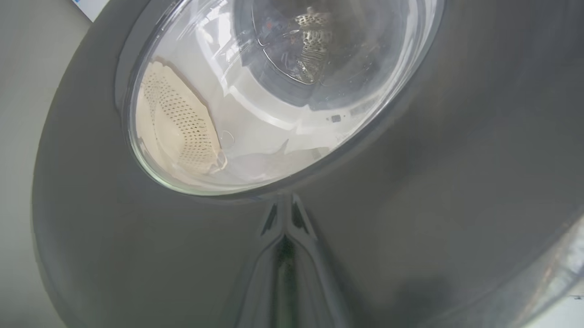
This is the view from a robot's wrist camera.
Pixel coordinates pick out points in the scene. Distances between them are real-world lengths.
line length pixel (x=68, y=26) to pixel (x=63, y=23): 8 mm.
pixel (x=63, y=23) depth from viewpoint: 398 mm.
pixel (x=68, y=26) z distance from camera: 404 mm.
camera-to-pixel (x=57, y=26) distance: 391 mm.
